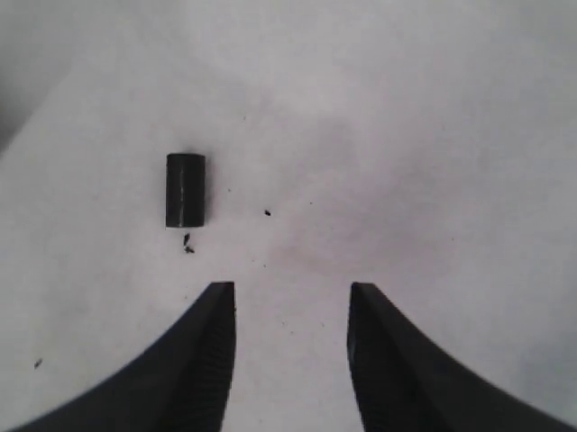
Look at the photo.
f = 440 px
| est. distance the sleeve at (185,189) to the spot at pixel (513,417) (inches) | 7.4 |
| estimated depth of the sleeve at (185,189) (inches) | 8.9 |
| the spot at pixel (36,144) distance from lens (inches) | 10.4 |
| camera proximity the spot at pixel (513,417) vs the spot at pixel (310,390) | spot at pixel (513,417) |
| the spot at pixel (334,230) camera distance (inches) | 10.8 |
| camera-to-spot at pixel (29,144) distance (inches) | 10.3 |
| the spot at pixel (266,122) z-depth (inches) | 11.1 |
